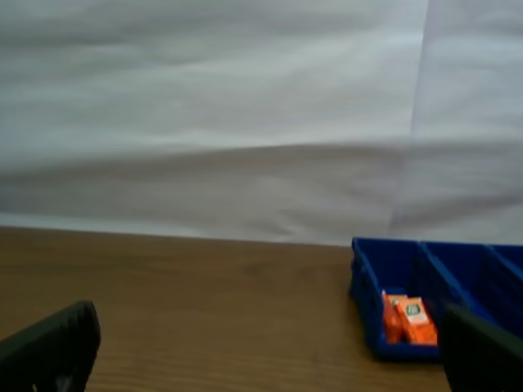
**I'm aiming for the orange candies located at (x=408, y=319): left or right from here?**
Right.

**What's the approach distance from the fingertips to the orange candies located at (x=408, y=319)?**
~25.0 cm.

